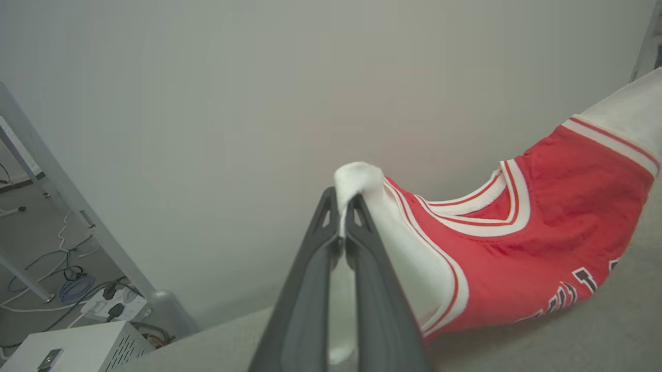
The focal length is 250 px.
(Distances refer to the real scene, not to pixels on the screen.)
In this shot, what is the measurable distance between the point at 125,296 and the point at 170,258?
515 millimetres

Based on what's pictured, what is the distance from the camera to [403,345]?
0.052m

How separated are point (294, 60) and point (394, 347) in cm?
37.9

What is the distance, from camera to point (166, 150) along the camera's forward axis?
37.5cm

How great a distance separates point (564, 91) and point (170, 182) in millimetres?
800

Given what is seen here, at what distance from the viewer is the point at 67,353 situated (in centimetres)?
48.5

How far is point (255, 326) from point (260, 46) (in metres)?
0.362

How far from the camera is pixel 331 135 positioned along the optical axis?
1.418 ft

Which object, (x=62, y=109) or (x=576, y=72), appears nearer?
(x=62, y=109)

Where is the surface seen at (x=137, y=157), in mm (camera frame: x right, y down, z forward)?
(-287, -30, 369)

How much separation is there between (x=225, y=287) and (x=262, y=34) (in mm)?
487

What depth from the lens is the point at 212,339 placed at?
0.294 metres

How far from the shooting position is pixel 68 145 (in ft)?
1.108

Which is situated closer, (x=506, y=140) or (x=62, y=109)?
(x=62, y=109)

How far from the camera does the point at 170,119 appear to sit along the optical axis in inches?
14.08

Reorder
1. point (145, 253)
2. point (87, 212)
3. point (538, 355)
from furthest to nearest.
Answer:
1. point (145, 253)
2. point (87, 212)
3. point (538, 355)

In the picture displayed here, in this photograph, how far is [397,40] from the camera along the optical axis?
0.386m

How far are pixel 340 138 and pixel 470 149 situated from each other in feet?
0.958

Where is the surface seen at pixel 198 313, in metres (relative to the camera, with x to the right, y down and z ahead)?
(-0.289, 0.301, 0.547)

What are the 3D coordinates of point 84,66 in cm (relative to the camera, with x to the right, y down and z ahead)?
(-30.9, -14.0, 30.3)

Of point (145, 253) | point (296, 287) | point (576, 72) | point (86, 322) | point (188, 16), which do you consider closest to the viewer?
point (296, 287)

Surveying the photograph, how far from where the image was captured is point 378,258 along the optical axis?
0.233ft

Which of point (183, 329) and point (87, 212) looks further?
point (183, 329)
